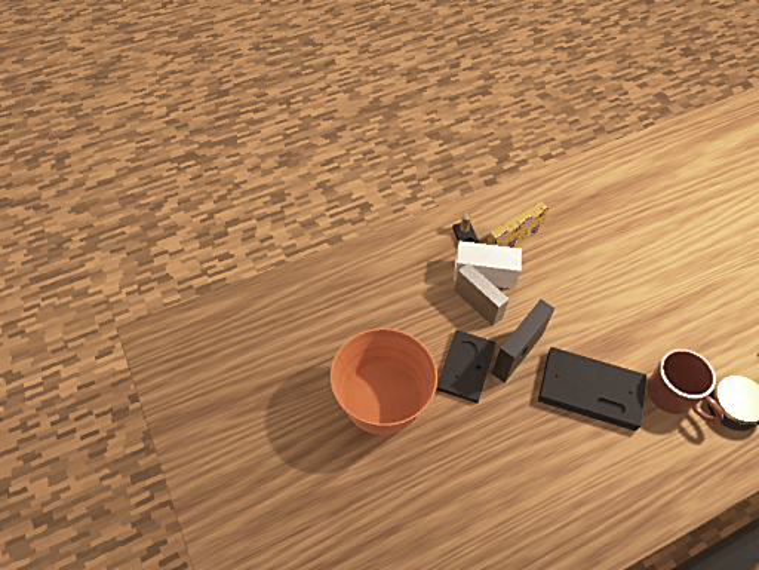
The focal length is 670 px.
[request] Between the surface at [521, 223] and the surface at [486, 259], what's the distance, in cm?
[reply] 10
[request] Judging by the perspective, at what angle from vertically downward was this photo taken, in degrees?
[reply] 34
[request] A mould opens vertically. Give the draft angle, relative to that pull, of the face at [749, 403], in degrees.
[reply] 90
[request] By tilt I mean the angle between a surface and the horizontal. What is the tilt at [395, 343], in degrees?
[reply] 78
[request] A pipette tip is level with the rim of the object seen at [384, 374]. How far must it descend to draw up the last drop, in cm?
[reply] 8
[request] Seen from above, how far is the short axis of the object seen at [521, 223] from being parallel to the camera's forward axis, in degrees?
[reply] 36
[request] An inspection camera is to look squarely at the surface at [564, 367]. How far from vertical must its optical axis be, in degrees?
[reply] 0
